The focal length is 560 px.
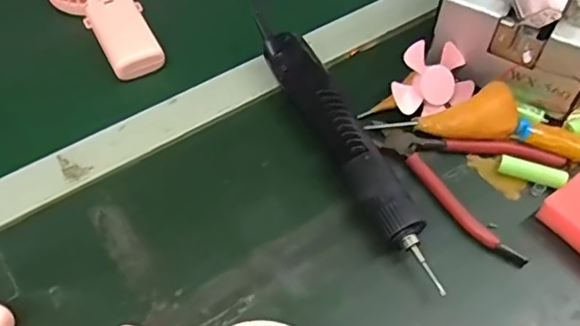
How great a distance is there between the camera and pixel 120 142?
439 mm

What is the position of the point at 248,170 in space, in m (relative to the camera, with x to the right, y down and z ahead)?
(-0.032, 0.005, 0.432)

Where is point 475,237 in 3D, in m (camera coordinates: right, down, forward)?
(0.132, 0.053, 0.397)

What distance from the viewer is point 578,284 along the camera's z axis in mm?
390

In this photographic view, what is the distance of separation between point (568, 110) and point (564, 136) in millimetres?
29

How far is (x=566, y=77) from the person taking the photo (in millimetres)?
421

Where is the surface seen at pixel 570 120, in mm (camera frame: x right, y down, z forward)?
(226, -35, 451)

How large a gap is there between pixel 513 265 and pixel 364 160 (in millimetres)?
127

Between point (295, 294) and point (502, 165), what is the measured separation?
19.0cm

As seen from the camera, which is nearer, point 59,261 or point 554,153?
point 59,261

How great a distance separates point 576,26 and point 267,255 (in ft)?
0.920

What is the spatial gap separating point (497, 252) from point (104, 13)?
1.266 ft

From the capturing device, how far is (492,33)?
43.1cm

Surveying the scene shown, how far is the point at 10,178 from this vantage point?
415mm

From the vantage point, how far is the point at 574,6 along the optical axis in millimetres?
407

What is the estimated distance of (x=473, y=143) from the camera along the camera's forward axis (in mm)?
434

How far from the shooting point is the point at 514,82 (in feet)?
1.477

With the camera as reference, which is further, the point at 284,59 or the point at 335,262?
the point at 284,59

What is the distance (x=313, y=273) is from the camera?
0.383m

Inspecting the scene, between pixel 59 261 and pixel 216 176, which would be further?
pixel 216 176

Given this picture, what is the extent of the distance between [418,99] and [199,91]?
0.589ft
